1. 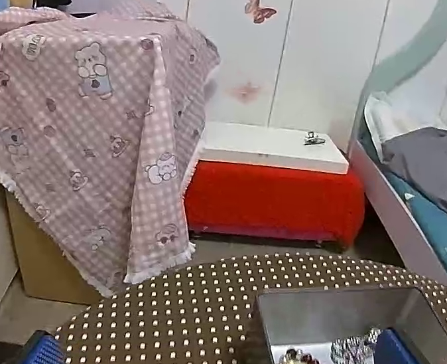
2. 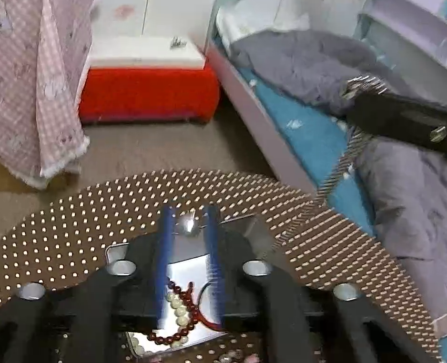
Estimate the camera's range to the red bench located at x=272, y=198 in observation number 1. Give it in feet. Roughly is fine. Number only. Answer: 5
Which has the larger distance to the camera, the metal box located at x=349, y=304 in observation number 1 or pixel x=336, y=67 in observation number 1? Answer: pixel x=336, y=67 in observation number 1
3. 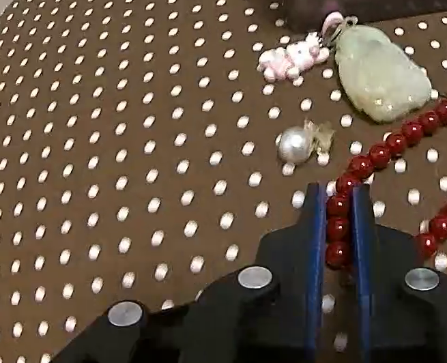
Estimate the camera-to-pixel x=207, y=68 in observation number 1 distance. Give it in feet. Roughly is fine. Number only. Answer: 5
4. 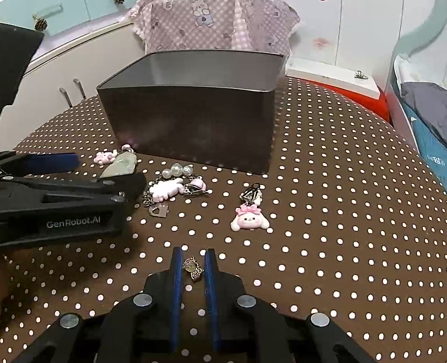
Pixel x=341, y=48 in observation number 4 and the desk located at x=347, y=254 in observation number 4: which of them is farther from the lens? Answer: pixel x=341, y=48 in observation number 4
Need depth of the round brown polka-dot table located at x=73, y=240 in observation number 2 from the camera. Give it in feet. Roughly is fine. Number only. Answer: 1
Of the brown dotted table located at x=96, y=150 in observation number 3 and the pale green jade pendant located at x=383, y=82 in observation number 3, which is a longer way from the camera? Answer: brown dotted table
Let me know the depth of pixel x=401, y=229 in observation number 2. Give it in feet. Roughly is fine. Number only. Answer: 2
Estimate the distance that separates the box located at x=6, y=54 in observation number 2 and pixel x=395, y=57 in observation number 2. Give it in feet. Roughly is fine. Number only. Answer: 7
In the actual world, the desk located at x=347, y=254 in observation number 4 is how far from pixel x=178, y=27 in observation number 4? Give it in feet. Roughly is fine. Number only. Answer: 3
